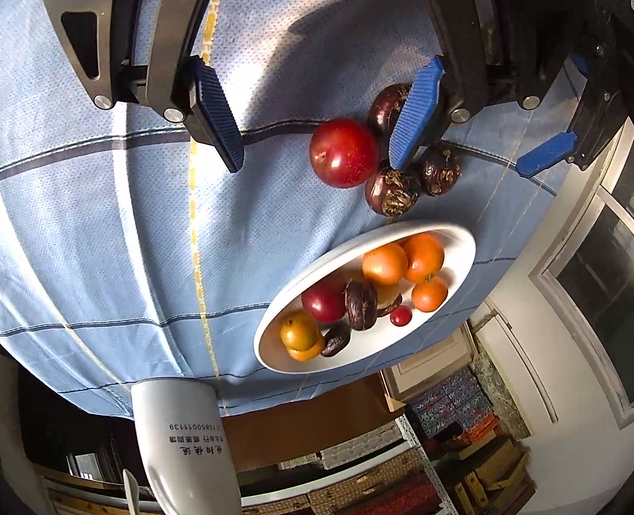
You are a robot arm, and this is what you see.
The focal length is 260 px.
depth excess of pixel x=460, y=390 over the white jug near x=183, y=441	100.7 cm.
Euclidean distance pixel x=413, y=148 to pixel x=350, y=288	12.4 cm.
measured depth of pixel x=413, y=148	9.1 cm.
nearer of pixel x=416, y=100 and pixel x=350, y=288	Pixel x=416, y=100.
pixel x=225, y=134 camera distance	8.7 cm.
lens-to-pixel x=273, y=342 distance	25.2 cm.
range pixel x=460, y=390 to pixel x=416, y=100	166.5 cm.
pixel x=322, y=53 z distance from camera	10.5 cm.
